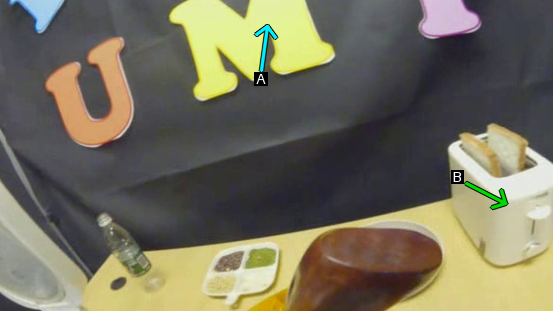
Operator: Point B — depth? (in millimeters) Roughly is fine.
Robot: 313
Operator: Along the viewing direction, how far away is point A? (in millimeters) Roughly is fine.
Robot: 682
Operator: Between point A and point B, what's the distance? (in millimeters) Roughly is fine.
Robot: 648
